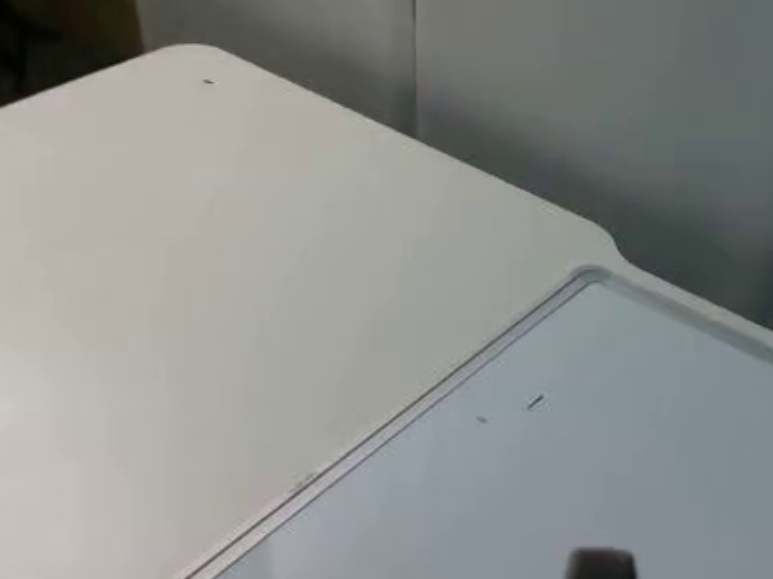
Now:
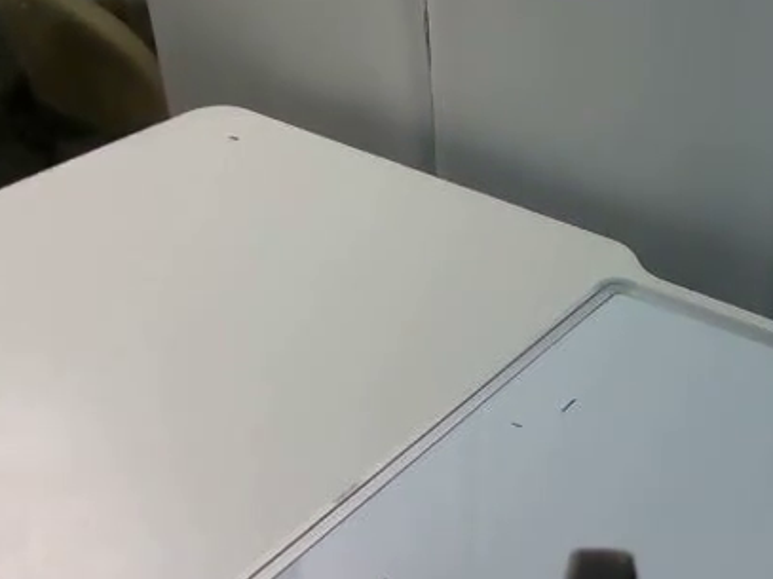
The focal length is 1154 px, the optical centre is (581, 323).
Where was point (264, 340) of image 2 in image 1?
[230, 308]
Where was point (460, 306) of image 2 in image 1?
[434, 283]
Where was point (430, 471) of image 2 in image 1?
[393, 463]
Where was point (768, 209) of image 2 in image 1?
[754, 204]
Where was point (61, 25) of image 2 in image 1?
out of view
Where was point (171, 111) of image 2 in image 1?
[144, 36]
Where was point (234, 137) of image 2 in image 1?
[209, 79]
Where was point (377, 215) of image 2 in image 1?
[353, 177]
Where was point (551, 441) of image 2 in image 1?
[518, 438]
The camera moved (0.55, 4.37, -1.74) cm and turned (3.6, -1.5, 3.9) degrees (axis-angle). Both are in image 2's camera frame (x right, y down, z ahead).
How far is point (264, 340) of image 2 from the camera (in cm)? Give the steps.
In image 1: (230, 308)
Lens distortion: small
With the camera's turn undone = (230, 308) rotated by (-3.6, 1.5, -3.9) degrees = (264, 403)
Parallax in y = 403 - 340 = 63 px
Pixels from centre = 403 - 323 = 80 px
Depth = (focal length * move down - pixels from centre * move ahead) / parallax = (1154 * 4.37 - 80 * (-1.74)) / 63 = (5042.98 - (-139.2)) / 63 = 5182.18 / 63 = 82.3 cm
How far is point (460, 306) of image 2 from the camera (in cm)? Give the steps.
In image 1: (434, 283)
Lens distortion: small
With the camera's turn undone = (434, 283) rotated by (-3.6, 1.5, -3.9) degrees = (465, 365)
Parallax in y = 365 - 306 = 59 px
Pixels from centre = 365 - 323 = 42 px
Depth = (focal length * move down - pixels from centre * move ahead) / parallax = (1154 * 4.37 - 42 * (-1.74)) / 59 = (5042.98 - (-73.08)) / 59 = 5116.06 / 59 = 86.7 cm
